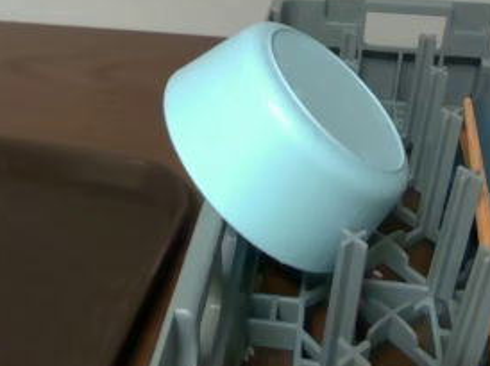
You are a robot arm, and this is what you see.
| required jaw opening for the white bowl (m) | 0.101 |
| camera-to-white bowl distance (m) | 0.219 |
